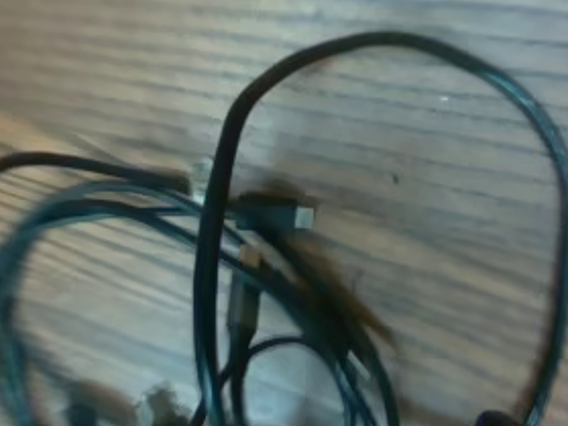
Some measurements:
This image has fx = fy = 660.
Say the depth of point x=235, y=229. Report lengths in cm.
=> 24.6 centimeters
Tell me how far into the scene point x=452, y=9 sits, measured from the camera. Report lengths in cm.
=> 22.4 centimeters
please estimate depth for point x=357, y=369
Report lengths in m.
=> 0.250 meters
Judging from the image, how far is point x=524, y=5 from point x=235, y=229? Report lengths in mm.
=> 122 millimeters
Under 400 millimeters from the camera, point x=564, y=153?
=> yes
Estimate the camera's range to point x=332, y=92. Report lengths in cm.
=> 23.4 centimeters
